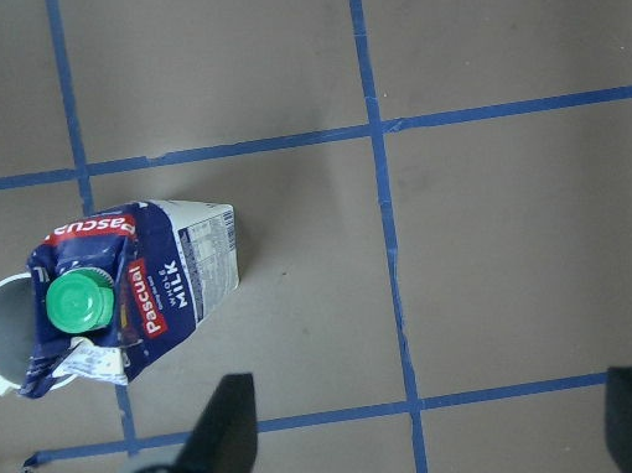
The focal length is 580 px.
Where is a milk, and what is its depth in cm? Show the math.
Position in the image: (120, 294)
Opposite edges: (97, 214), (122, 385)
Size in pixels = √((122 - 97)² + (385 - 214)²) = 173 px
Real size ≈ 9.3 cm
Depth = focal length · real size / size in pixels = 580 · 9.3 / 173 = 31.2 cm
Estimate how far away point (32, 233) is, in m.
0.479
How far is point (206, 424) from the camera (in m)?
0.120
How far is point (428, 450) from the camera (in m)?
0.499
